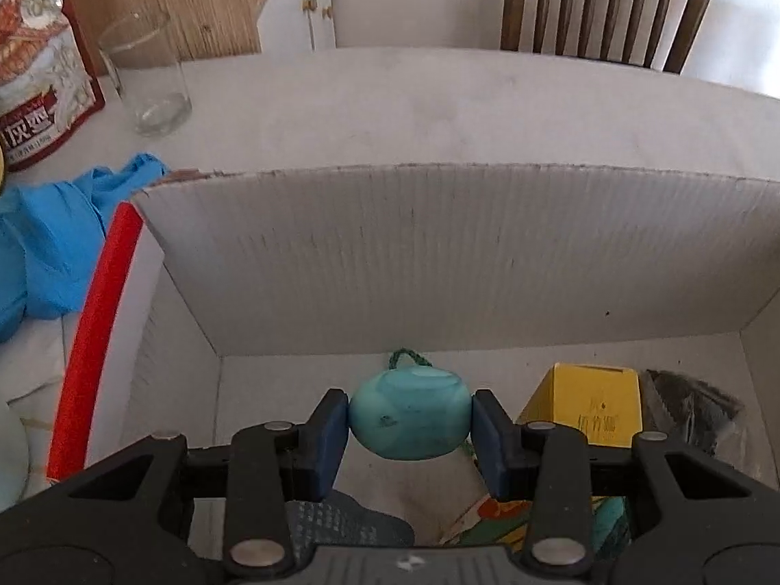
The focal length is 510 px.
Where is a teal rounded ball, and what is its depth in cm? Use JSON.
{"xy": [412, 416], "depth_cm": 13.1}
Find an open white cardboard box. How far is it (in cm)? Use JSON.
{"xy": [484, 262], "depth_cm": 18.5}
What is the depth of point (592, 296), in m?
0.20
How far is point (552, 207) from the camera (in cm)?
16.4
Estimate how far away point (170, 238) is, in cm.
16.3
